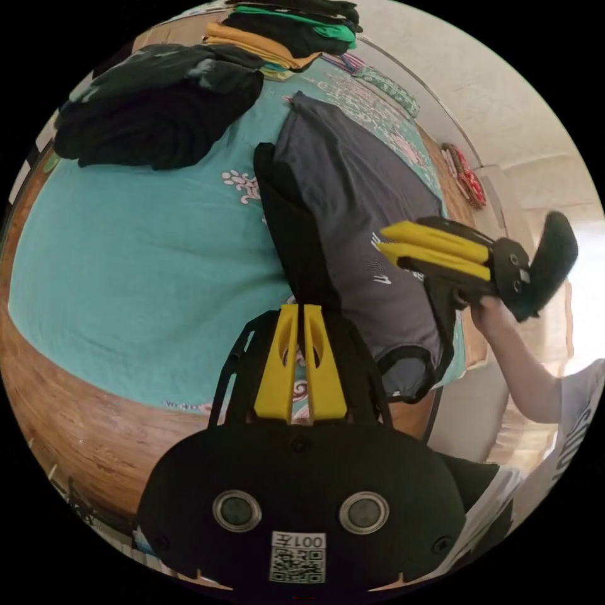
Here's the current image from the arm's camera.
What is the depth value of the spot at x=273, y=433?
Around 49 mm.

